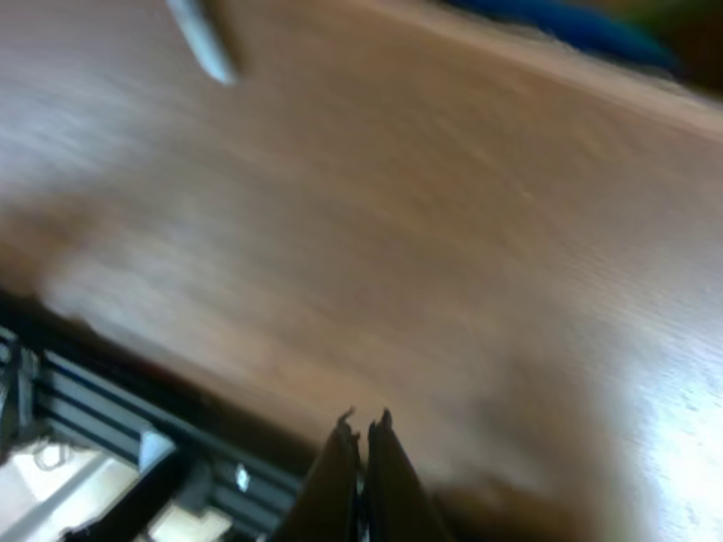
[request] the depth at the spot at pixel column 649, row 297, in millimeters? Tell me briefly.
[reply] The z-distance from the camera to the spot at pixel column 649, row 297 is 195 mm.
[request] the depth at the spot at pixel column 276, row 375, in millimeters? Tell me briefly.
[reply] The z-distance from the camera to the spot at pixel column 276, row 375 is 270 mm.
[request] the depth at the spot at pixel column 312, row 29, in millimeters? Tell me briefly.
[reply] The z-distance from the camera to the spot at pixel column 312, row 29 is 203 mm.
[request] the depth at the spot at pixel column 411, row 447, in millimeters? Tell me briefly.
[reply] The z-distance from the camera to the spot at pixel column 411, row 447 is 257 mm.
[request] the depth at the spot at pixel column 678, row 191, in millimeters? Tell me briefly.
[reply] The z-distance from the camera to the spot at pixel column 678, row 191 is 180 mm.
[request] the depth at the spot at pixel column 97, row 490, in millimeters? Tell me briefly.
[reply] The z-distance from the camera to the spot at pixel column 97, row 490 is 354 mm.
